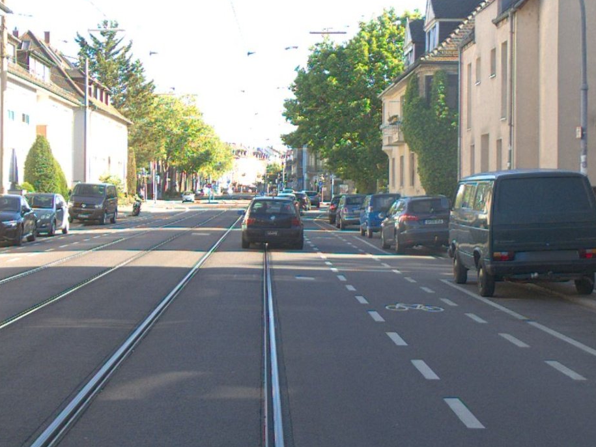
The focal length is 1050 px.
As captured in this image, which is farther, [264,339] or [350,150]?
[350,150]

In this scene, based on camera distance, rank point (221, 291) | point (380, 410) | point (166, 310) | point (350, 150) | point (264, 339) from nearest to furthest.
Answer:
point (380, 410)
point (264, 339)
point (166, 310)
point (221, 291)
point (350, 150)

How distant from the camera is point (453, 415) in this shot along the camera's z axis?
7.49m

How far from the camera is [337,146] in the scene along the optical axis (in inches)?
2529

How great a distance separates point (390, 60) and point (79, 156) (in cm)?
2704

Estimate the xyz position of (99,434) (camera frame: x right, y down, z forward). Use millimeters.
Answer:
(-1286, 1304, 6844)

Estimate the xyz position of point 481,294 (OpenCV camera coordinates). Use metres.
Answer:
(3.06, 1.12, 17.59)

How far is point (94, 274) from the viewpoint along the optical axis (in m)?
20.0

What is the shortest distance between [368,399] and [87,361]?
2908 millimetres

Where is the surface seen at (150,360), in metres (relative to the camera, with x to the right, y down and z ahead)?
(-1.37, 1.21, 9.80)

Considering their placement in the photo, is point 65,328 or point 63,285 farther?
point 63,285

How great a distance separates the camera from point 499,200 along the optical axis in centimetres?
1601

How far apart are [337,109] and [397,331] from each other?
51.1 m

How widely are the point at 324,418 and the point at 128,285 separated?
1062cm

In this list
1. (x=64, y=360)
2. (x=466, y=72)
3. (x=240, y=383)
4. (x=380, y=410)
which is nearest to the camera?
(x=380, y=410)

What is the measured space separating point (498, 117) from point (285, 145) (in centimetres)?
3622

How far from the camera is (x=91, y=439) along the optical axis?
6809 millimetres

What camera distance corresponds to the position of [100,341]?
1097cm

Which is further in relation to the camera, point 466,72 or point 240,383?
point 466,72

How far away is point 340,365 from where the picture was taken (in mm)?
9645

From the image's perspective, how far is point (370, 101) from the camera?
6343 cm

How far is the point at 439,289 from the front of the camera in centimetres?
1803

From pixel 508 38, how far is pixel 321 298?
17.1 metres
